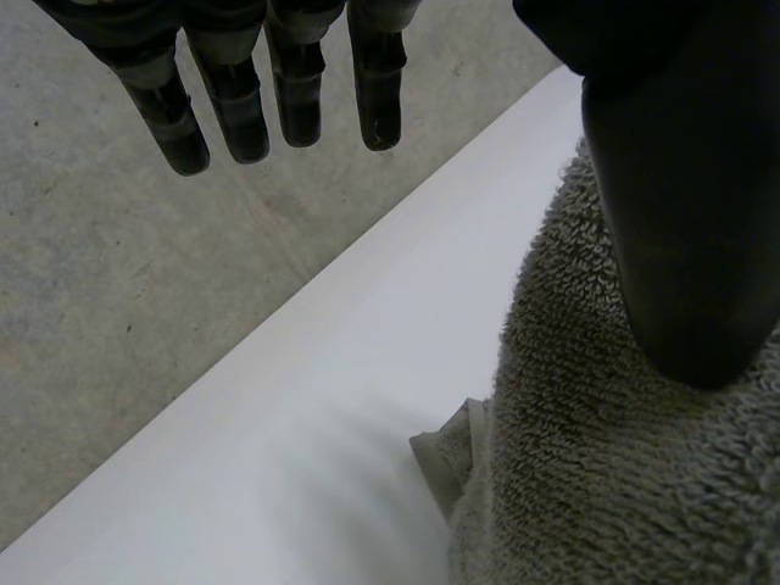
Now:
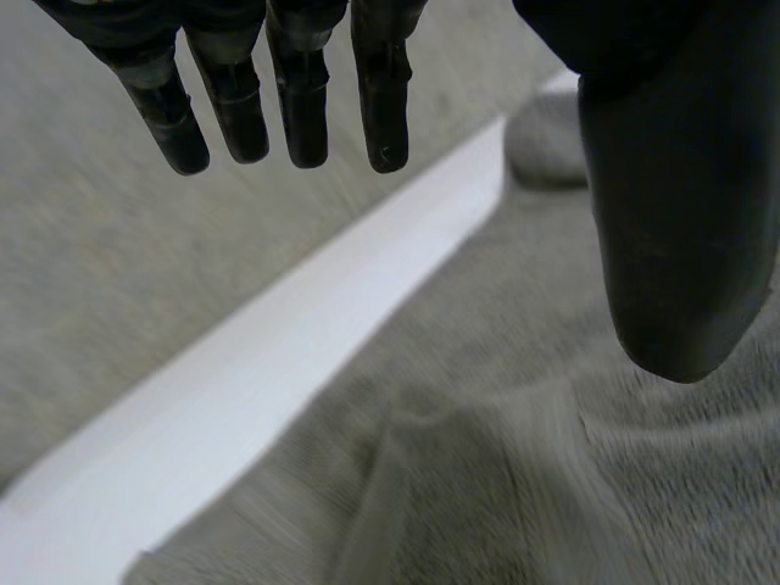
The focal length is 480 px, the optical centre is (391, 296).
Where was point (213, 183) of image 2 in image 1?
[144, 256]
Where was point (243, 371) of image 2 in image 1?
[190, 475]
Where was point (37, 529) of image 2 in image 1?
out of view
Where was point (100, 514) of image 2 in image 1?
out of view
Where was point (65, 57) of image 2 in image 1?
out of view
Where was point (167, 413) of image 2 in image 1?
[100, 536]
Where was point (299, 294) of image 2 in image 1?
[249, 372]
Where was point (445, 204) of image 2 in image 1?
[400, 261]
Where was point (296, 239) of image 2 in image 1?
[242, 308]
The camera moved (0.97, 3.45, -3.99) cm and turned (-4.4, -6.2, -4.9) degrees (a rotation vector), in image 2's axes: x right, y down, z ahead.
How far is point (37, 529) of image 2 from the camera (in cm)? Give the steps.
In image 1: out of view, so can't triangulate
Depth by eye: about 43.0 cm
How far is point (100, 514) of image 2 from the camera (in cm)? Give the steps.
In image 1: out of view, so can't triangulate
Depth by eye: about 39.3 cm
